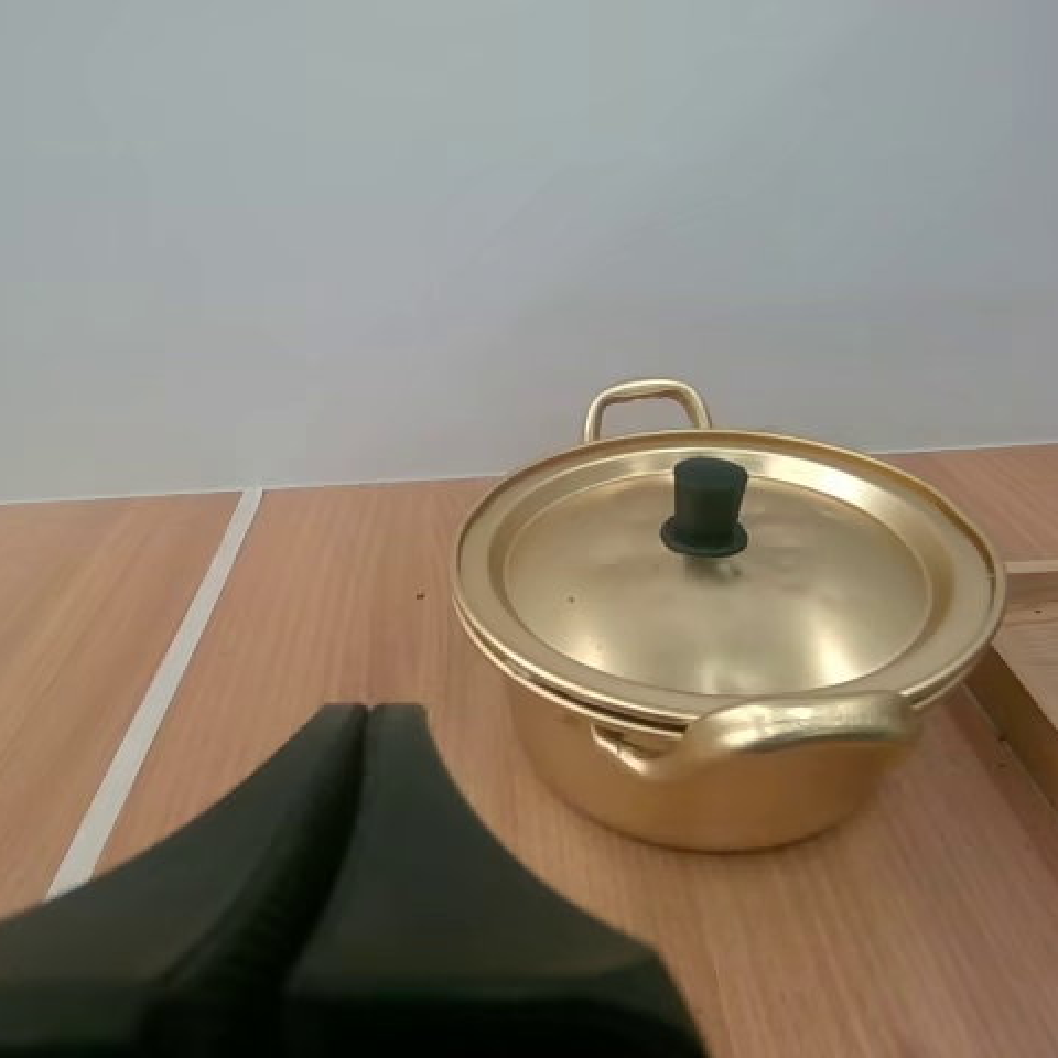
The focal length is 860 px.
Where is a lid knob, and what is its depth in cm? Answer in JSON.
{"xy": [708, 486], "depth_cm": 26.0}
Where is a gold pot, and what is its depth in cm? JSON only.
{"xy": [724, 616], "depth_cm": 24.7}
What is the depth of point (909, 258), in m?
0.426
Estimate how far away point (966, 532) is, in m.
0.271
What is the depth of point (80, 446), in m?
0.494
